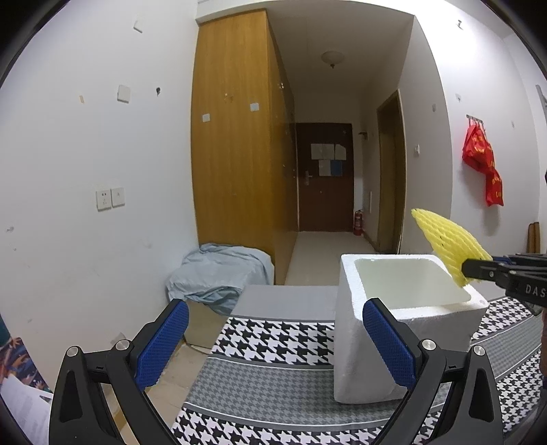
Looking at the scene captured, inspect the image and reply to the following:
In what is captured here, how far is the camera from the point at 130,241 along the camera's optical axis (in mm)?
863

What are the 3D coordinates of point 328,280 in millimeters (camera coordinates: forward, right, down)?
(2126, 553, 442)

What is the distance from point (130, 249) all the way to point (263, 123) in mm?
1108

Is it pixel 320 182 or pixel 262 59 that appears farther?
pixel 320 182

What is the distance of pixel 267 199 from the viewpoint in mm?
1396

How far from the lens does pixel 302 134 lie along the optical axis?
3.528 metres

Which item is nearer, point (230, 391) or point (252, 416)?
point (252, 416)

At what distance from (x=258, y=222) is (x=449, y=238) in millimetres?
1324

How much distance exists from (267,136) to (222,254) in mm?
859

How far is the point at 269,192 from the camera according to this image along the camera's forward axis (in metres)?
1.381

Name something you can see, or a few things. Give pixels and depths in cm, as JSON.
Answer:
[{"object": "white foam box", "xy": [352, 342], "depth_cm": 18.2}, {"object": "hallway door", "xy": [325, 178], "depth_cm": 368.5}]

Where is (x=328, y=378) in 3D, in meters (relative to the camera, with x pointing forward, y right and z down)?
(0.267, 0.083, 0.218)

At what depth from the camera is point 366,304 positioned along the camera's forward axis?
106 millimetres

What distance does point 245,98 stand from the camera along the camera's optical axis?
1211 mm

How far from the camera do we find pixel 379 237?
2726mm

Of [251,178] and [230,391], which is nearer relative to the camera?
[230,391]

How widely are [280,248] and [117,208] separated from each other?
1.326 metres

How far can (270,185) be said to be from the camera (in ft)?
4.499
